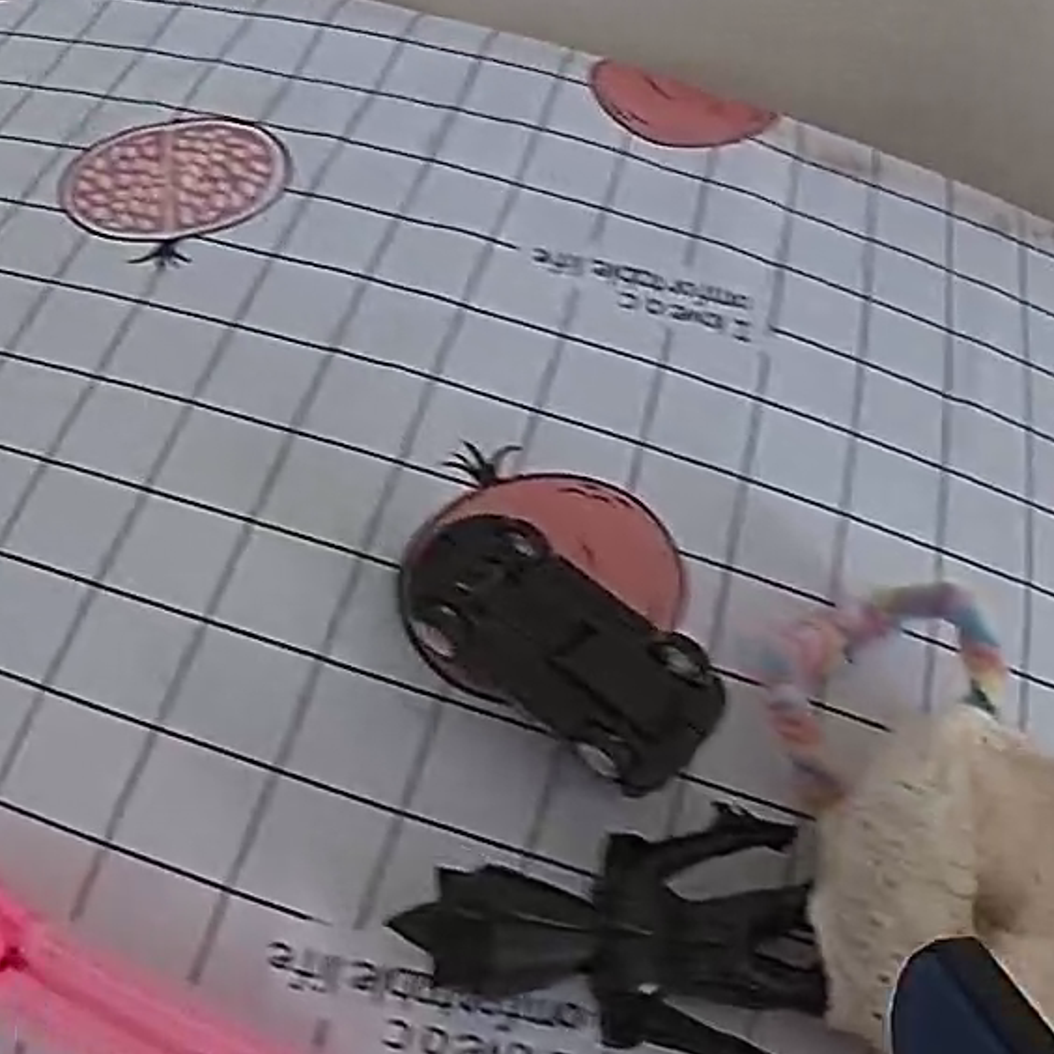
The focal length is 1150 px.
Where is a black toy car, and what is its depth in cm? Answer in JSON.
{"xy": [511, 619], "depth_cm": 25.4}
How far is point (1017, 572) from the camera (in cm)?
31.3
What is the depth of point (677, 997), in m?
0.24
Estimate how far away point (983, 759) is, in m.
0.22
